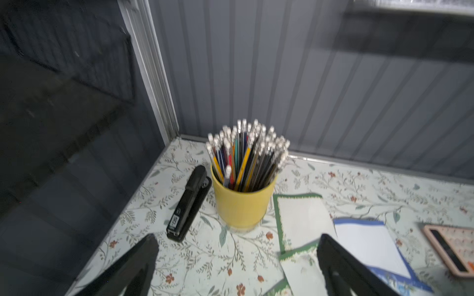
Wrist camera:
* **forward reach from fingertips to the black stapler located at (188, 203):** 19.8 cm
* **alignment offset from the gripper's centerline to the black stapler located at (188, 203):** 10.0 cm to the left, then 16.6 cm down
